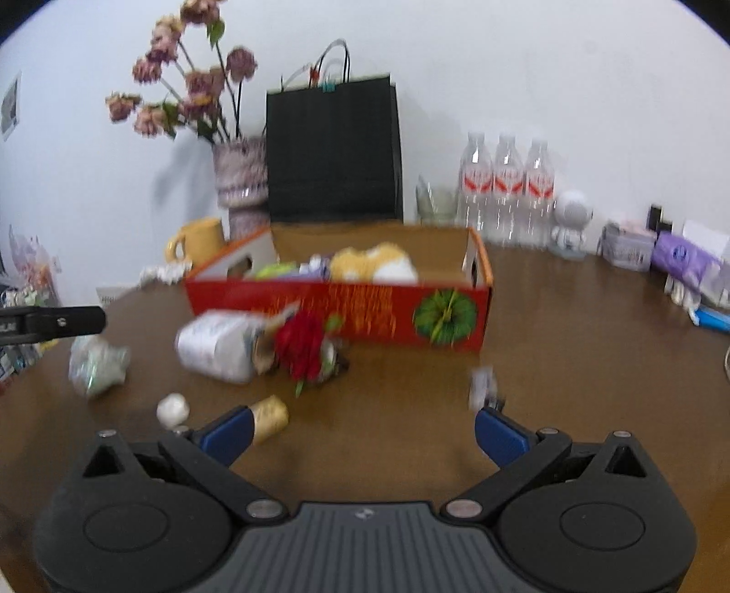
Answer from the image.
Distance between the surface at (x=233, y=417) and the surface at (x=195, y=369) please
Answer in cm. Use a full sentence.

The real-world distance between the surface at (x=233, y=417) and the surface at (x=195, y=369) is approximately 24.0 cm.

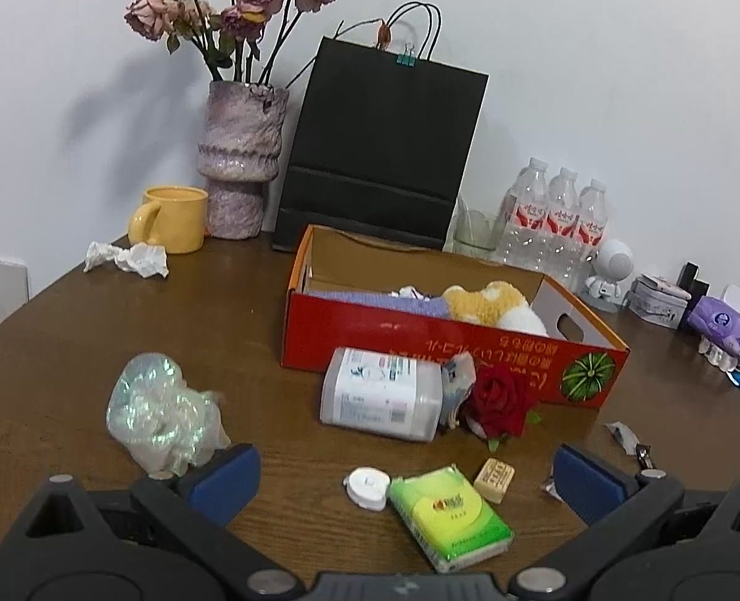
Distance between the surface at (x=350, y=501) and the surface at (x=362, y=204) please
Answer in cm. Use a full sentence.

The real-world distance between the surface at (x=350, y=501) and the surface at (x=362, y=204) is approximately 49.4 cm.

